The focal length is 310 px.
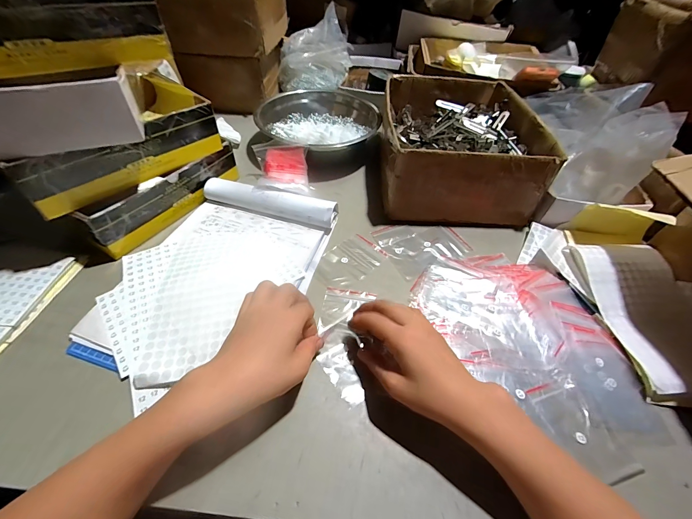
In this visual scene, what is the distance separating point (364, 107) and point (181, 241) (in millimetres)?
431

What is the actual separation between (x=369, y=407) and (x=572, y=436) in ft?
0.690

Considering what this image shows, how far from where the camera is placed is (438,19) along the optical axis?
74.6cm

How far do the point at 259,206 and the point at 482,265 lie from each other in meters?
0.354

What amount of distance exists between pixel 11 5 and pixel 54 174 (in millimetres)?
156

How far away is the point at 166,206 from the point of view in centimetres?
45.8

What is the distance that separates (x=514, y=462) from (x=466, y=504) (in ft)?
0.238

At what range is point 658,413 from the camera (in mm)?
332

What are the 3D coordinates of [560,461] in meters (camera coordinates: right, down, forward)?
(0.176, 0.165, 0.250)

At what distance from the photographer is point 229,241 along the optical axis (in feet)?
1.451

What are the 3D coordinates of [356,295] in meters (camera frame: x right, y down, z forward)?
(0.015, 0.049, 0.415)

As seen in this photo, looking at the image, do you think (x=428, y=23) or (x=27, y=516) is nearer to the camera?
(x=27, y=516)

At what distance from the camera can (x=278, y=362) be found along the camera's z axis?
277 millimetres

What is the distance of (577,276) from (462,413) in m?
0.316

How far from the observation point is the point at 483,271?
0.444 meters

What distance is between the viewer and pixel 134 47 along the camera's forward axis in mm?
336

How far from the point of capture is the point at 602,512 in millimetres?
223

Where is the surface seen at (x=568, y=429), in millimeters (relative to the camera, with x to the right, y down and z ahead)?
(232, 177, 319)

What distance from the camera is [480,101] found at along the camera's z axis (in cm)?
64.5

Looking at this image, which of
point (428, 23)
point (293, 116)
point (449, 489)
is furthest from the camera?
point (428, 23)

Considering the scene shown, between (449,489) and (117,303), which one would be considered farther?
(117,303)

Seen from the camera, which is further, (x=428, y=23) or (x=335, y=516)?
(x=428, y=23)

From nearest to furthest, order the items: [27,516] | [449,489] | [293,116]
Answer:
1. [27,516]
2. [449,489]
3. [293,116]
